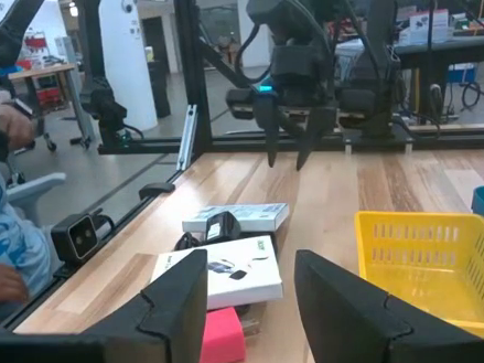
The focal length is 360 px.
The box near x=243, y=265: how far in front of the fingers, along the direction the hand points? -> About 18.9 cm along the axis.
up or down, end-effector frame, gripper line to the box near x=243, y=265, how far -> 11.2 cm down.
